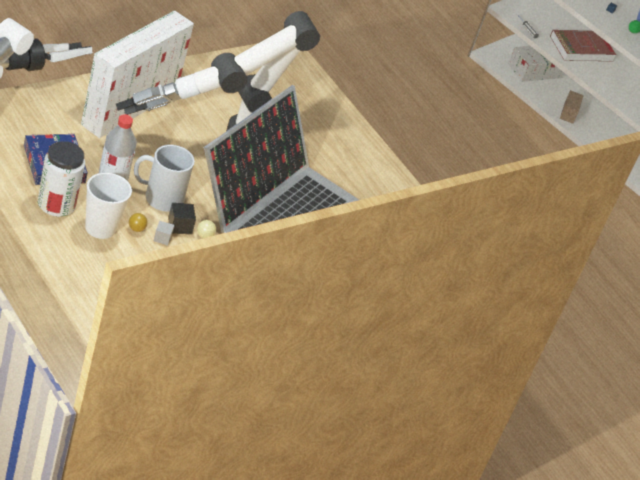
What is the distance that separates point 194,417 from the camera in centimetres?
304.9

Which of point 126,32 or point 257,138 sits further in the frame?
point 126,32

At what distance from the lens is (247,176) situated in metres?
3.593

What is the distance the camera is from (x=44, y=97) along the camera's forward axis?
12.290ft

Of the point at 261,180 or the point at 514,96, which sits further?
the point at 514,96

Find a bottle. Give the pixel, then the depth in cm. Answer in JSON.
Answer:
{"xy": [119, 149], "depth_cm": 347.6}

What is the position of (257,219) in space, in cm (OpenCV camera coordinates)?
(-13.4, -4.4, 360.8)

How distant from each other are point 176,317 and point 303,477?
2.511 ft

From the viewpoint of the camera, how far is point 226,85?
139.86 inches

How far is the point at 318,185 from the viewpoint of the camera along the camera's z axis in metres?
3.739

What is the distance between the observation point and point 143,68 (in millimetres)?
3669

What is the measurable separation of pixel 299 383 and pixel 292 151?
72.2 cm

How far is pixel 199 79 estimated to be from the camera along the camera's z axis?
3563 millimetres

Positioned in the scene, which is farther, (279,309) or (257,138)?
(257,138)

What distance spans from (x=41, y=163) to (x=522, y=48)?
2197mm

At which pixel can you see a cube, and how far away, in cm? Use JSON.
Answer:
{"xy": [163, 232], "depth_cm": 347.9}

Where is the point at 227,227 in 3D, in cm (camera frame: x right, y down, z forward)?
(-19.6, -2.6, 356.1)

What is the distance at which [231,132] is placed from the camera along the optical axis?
11.569 feet

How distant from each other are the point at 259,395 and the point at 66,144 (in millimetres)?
701
